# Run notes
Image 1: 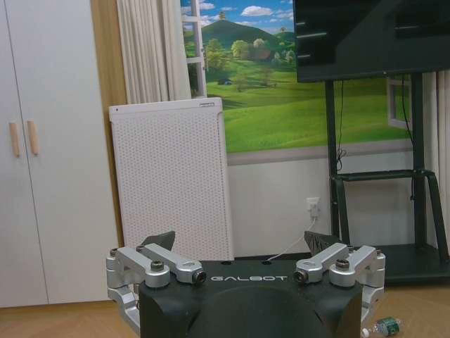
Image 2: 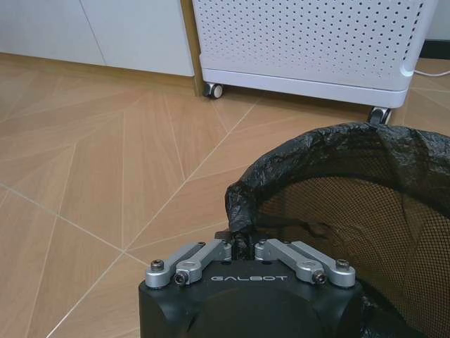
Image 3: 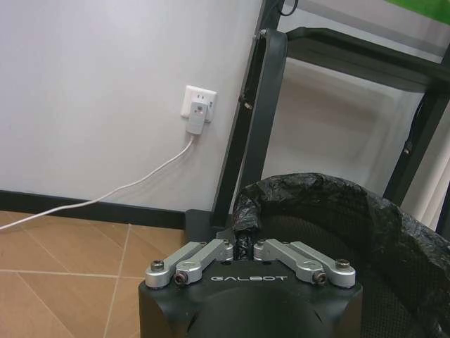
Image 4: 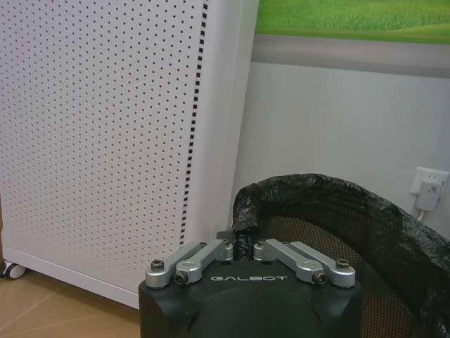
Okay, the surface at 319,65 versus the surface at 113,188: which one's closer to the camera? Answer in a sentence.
Looking at the surface at 319,65 and the surface at 113,188, what sits nearer the lens is the surface at 113,188.

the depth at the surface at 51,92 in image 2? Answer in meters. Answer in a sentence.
The camera depth at the surface at 51,92 in image 2 is 1.10 m.

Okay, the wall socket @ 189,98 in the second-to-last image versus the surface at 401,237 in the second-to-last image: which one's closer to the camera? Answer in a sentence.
Of the surface at 401,237 in the second-to-last image and the wall socket @ 189,98 in the second-to-last image, the one nearer the lens is the surface at 401,237 in the second-to-last image.

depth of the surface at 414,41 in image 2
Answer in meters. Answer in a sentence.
By my estimate, the surface at 414,41 in image 2 is 0.55 m from the camera.

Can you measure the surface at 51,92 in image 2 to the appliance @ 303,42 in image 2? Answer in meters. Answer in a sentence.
The distance separating the surface at 51,92 in image 2 and the appliance @ 303,42 in image 2 is roughly 0.99 m.

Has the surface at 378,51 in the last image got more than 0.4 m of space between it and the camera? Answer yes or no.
Yes.

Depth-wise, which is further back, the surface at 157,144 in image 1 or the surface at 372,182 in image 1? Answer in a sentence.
Checking the surface at 157,144 in image 1 against the surface at 372,182 in image 1, the farther from the camera turns out to be the surface at 372,182 in image 1.

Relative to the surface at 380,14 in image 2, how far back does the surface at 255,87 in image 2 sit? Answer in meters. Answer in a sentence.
The camera's distance to the surface at 255,87 in image 2 is greater than its distance to the surface at 380,14 in image 2 by 0.25 m.

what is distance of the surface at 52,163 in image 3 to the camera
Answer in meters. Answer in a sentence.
By my estimate, the surface at 52,163 in image 3 is 0.74 m from the camera.

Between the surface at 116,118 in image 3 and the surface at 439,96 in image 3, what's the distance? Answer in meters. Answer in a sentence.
The 3D distance between the surface at 116,118 in image 3 and the surface at 439,96 in image 3 comes to 0.86 m.

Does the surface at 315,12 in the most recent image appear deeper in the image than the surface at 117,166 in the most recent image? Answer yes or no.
Yes.

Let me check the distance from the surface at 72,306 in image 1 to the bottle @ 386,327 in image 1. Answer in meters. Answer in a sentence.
The distance separating the surface at 72,306 in image 1 and the bottle @ 386,327 in image 1 is roughly 1.53 m.

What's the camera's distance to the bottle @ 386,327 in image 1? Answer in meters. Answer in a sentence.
The bottle @ 386,327 in image 1 lies at roughly 1.12 m from the camera.

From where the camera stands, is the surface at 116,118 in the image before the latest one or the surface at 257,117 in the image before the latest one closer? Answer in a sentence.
Between the surface at 116,118 in the image before the latest one and the surface at 257,117 in the image before the latest one, the one more in the foreground is the surface at 257,117 in the image before the latest one.

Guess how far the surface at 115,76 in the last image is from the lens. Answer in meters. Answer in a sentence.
The distance between the camera and the surface at 115,76 in the last image comes out to 0.53 m.

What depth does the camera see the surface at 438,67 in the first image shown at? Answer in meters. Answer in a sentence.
From the lens, the surface at 438,67 in the first image shown is about 1.49 m away.

